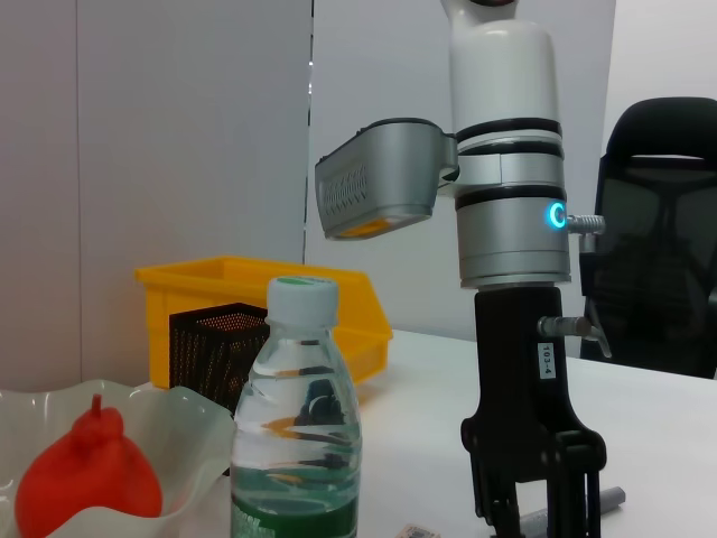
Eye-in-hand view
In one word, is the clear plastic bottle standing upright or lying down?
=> upright
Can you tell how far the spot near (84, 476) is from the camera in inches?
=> about 15 inches
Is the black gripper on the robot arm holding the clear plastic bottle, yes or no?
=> no
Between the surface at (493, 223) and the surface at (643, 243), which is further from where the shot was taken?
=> the surface at (643, 243)
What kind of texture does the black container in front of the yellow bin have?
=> mesh with small holes
